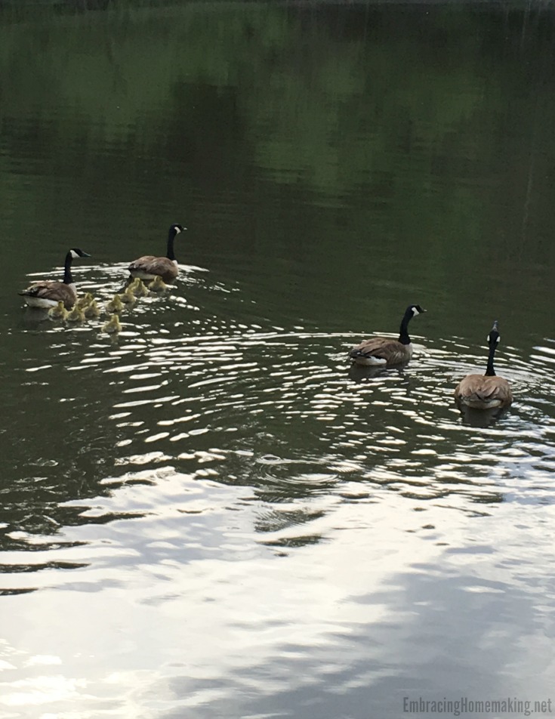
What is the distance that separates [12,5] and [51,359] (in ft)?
189

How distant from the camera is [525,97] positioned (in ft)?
177

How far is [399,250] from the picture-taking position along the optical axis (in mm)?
25891

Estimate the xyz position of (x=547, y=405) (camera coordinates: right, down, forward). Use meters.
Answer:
(3.89, 0.67, 15.33)

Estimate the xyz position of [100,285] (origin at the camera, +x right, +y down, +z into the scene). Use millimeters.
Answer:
(-3381, -1423, 20406)

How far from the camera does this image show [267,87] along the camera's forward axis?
54.3 m

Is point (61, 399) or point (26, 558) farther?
point (61, 399)

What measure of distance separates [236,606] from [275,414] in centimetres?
472

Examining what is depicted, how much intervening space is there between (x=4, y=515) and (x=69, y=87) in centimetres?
4120

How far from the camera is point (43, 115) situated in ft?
139

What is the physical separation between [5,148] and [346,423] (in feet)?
80.4

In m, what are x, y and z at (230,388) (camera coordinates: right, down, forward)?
(-0.67, 0.42, 15.23)

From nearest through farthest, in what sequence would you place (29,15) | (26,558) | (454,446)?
(26,558) → (454,446) → (29,15)

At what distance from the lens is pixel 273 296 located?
20.5 m

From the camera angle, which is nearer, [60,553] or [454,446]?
[60,553]

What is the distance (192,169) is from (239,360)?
63.1ft

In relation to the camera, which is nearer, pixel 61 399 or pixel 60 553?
pixel 60 553

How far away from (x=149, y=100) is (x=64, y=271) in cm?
2927

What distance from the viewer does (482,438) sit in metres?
14.1

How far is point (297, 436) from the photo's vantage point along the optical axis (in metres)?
13.7

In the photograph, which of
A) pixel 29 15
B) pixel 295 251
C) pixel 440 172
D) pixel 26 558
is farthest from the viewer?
pixel 29 15

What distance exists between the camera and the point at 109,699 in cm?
863

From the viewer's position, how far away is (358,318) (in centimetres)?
1961
